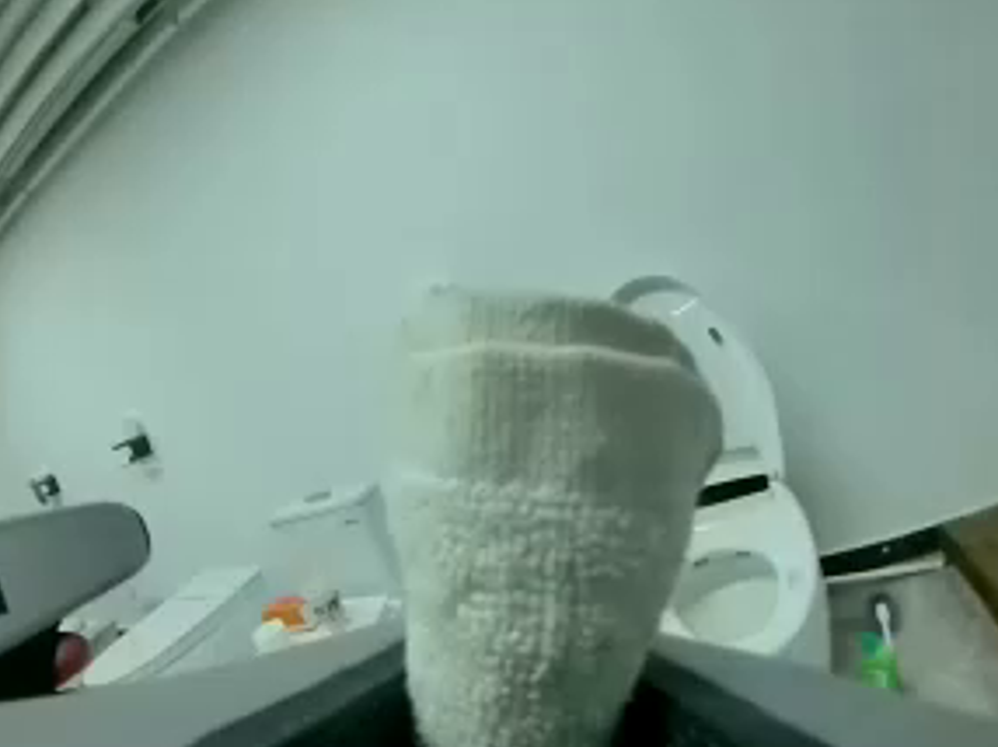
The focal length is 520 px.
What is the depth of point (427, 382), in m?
0.078
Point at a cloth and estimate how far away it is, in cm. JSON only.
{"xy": [563, 434], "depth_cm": 7.5}
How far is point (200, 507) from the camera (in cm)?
202.1
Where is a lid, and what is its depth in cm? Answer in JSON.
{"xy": [727, 364], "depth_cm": 116.5}
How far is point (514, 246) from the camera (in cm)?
142.8
